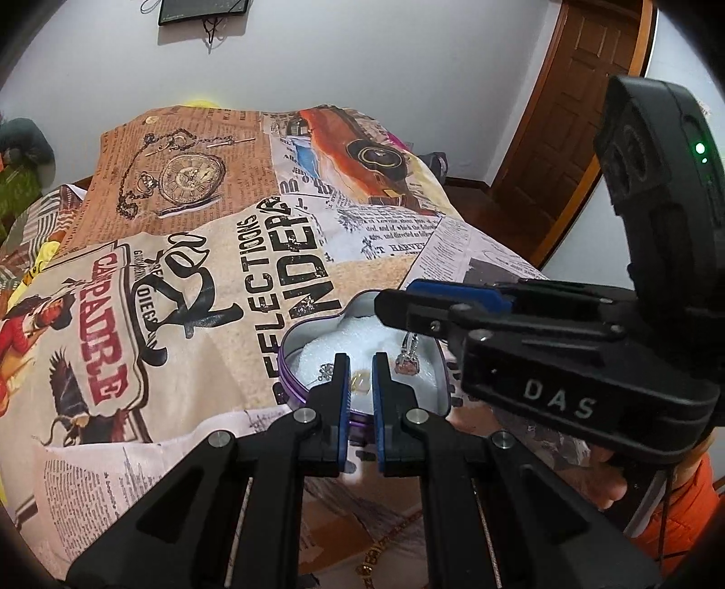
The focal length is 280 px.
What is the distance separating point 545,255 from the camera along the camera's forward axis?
105.8 cm

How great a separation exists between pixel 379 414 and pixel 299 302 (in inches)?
5.53

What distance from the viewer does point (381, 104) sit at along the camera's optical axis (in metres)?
1.27

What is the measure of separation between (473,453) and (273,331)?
155 millimetres

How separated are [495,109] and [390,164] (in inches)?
61.73

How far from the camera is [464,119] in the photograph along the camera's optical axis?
1.49m

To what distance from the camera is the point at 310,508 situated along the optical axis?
105mm

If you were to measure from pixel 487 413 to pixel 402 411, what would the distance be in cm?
12.4

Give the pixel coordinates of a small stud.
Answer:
(325, 372)

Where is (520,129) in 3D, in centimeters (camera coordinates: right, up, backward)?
(114.7, 118.8, -153.4)

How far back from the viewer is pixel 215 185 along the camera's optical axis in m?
0.40

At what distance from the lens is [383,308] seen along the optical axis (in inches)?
5.21

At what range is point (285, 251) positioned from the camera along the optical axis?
0.23m

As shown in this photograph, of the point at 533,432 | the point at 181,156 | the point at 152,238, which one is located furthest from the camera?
the point at 181,156

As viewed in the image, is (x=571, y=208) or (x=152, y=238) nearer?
(x=152, y=238)

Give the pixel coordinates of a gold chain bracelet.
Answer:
(376, 551)

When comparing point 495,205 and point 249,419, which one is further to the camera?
point 495,205

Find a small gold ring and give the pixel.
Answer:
[360, 380]

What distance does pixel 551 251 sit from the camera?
1035 mm

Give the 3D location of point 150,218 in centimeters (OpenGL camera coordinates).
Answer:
(-32.8, 11.3, -32.5)

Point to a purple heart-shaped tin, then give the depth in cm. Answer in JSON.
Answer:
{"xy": [290, 384], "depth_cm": 13.6}
